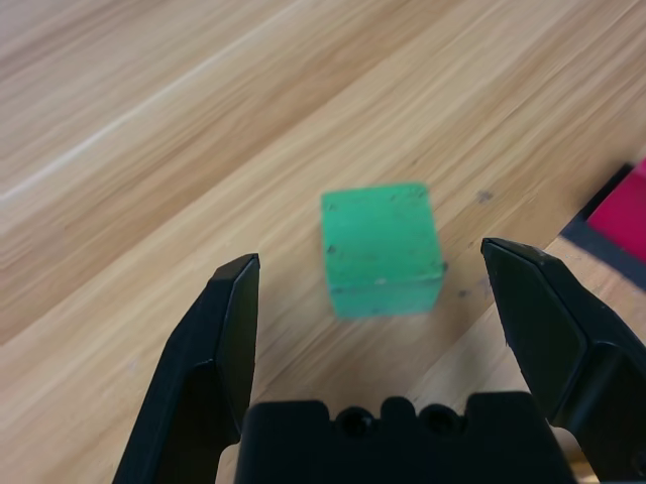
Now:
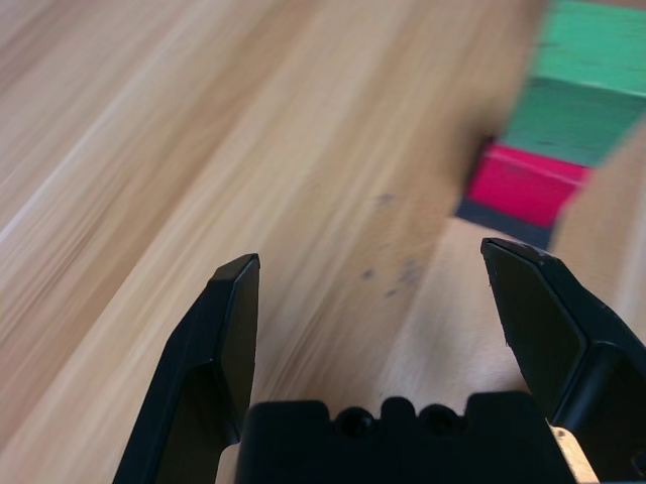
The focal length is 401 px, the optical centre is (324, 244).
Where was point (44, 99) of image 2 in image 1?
[183, 20]
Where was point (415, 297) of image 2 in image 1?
[491, 308]
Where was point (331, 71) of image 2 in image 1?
[467, 55]
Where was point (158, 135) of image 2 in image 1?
[274, 75]
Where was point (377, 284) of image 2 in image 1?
[452, 280]
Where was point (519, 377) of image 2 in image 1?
hidden
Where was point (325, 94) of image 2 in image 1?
[454, 76]
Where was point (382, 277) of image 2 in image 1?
[460, 275]
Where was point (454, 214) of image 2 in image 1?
[564, 234]
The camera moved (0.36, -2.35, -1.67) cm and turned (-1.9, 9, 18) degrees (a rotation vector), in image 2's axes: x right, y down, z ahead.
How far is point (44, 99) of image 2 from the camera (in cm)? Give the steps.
Match in image 1: (183, 20)
Lens distortion: small
Without the rotation = (183, 20) rotated by (1.9, -9, -18) degrees = (31, 53)
Disparity in y = 53 - 99 = -46 px
Pixels from centre = 53 - 244 = -191 px
Depth = (focal length * move down - pixels from centre * move ahead) / disparity = (401 * (-2.35) - (-191) * (-1.67)) / (-46) = (-942.35 - 318.97) / (-46) = -1261.32 / (-46) = 27.4 cm
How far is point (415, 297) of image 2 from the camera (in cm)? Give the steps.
Match in image 1: (491, 308)
Lens distortion: small
Without the rotation = (491, 308) rotated by (1.9, -9, -18) degrees = (430, 249)
Disparity in y = 249 - 297 = -48 px
Pixels from centre = 249 - 244 = 5 px
Depth = (focal length * move down - pixels from centre * move ahead) / disparity = (401 * (-2.35) - 5 * (-1.67)) / (-48) = (-942.35 - (-8.35)) / (-48) = -934 / (-48) = 19.5 cm
